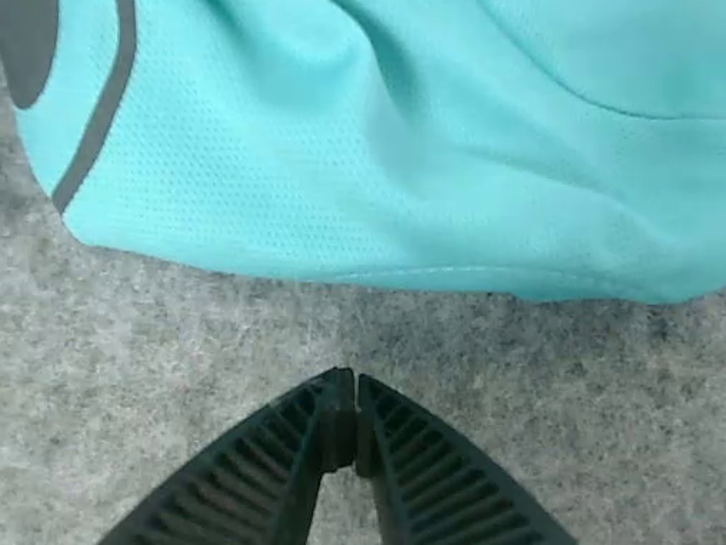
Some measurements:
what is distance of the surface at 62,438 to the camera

14.0 centimeters.

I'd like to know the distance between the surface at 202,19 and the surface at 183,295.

5.9 centimeters.

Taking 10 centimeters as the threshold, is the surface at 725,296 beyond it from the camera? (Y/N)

Y.

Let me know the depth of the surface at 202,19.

10.9 centimeters.

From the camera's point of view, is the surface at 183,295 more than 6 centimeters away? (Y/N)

Y.

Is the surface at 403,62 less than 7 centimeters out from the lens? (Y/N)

N.

